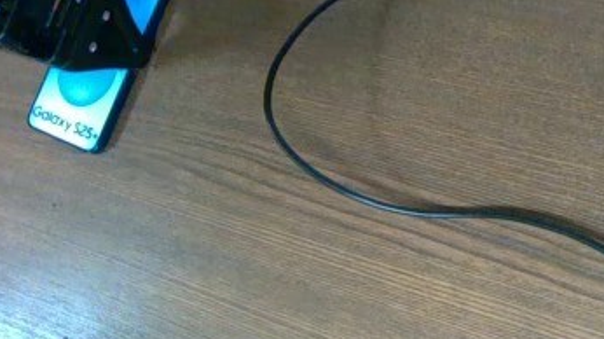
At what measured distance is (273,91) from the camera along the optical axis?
1.287 feet

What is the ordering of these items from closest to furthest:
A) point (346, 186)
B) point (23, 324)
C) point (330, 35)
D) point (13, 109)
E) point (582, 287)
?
point (582, 287) < point (346, 186) < point (330, 35) < point (23, 324) < point (13, 109)

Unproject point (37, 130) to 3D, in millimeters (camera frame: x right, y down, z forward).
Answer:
(-196, -30, 464)

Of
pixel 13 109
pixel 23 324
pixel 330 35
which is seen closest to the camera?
pixel 330 35

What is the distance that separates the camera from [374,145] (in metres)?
0.354

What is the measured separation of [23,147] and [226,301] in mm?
216

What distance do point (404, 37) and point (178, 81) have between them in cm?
16.8

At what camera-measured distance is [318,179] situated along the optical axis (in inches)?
14.13

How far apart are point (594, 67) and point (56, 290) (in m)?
0.392

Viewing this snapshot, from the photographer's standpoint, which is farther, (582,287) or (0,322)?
(0,322)

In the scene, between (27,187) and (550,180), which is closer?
(550,180)

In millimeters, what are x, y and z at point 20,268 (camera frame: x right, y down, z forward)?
(-203, 72, 452)

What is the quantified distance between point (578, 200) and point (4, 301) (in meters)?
0.408

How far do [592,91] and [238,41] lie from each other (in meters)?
0.240

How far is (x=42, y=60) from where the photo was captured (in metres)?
0.363

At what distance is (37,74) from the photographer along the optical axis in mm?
484

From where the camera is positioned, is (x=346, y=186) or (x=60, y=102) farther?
(x=60, y=102)

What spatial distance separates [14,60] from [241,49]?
8.16 inches

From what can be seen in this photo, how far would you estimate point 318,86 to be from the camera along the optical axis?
379 mm

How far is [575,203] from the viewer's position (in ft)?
0.976

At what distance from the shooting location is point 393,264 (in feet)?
1.098

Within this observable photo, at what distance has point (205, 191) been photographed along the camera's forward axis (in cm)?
39.9

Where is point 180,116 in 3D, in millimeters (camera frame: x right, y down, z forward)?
(-83, -38, 420)
